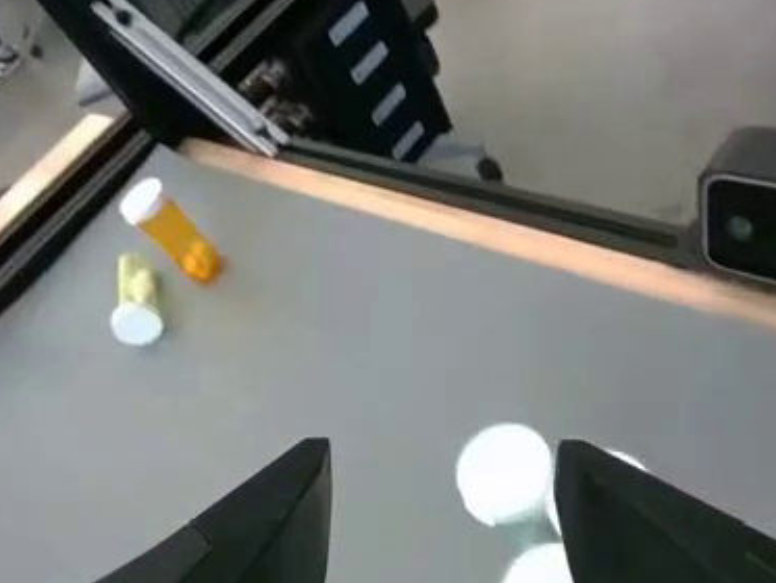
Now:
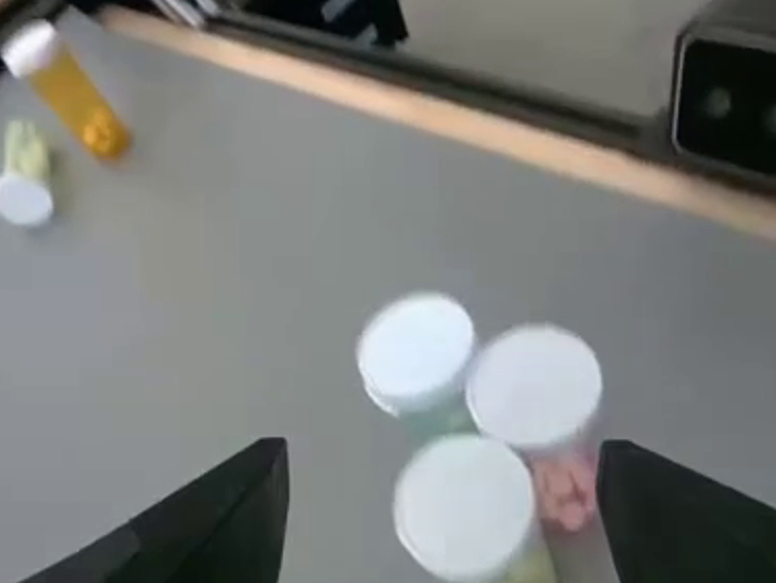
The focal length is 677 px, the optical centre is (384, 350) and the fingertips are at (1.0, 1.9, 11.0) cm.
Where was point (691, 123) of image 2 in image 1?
[719, 244]
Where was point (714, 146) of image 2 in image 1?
[742, 261]
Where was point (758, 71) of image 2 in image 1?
[771, 204]
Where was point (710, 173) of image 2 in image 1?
[744, 281]
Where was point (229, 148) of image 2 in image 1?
[313, 270]
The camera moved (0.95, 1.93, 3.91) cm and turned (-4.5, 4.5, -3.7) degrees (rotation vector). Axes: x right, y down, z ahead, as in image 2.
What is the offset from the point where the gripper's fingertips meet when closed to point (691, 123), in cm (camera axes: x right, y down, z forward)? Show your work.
In image 1: (719, 244)
Lens distortion: small
With the camera's turn undone = (719, 244) rotated by (4.5, -4.5, 3.7) degrees = (667, 213)
Parallax in y = 213 − 123 = 90 px
Pixels from centre = 213 − 350 = -137 px
Depth = (focal length × move down − pixels from centre × move ahead) ÷ parallax = (677 × 1.93 − (-137) × 3.91) ÷ 90 = (1306.61 − (-535.67)) ÷ 90 = 1842.28 ÷ 90 = 20.5 cm
Right of the camera = (x − centre x) × depth ÷ focal length = (691 − 384) × 20.5 ÷ 677 = 9.3 cm
Down from the camera = (y − centre y) × depth ÷ focal length = (123 − 350) × 20.5 ÷ 677 = -6.9 cm
From the fingertips = (right, down, depth) − fingertips = (9.3, -6.9, 20.5) − (1.0, 1.9, 11.0) = (8.3, -8.8, 9.5) cm
Between the fingers? no
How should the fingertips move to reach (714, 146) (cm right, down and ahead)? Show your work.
In image 1: (742, 261)
Lens distortion: small
With the camera's turn undone = (742, 261) rotated by (4.5, -4.5, 3.7) degrees = (687, 232)
Parallax in y = 232 − 146 = 86 px
Pixels from centre = 232 − 350 = -118 px
Depth = (focal length × move down − pixels from centre × move ahead) ÷ parallax = (677 × 1.93 − (-118) × 3.91) ÷ 86 = (1306.61 − (-461.38)) ÷ 86 = 1767.99 ÷ 86 = 20.6 cm
Right of the camera ≈ 10.2 cm
Down from the camera ≈ -6.3 cm
From the fingertips = (right, down, depth) − fingertips = (10.2, -6.3, 20.6) − (1.0, 1.9, 11.0) = (9.2, -8.2, 9.6) cm
Between the fingers? no
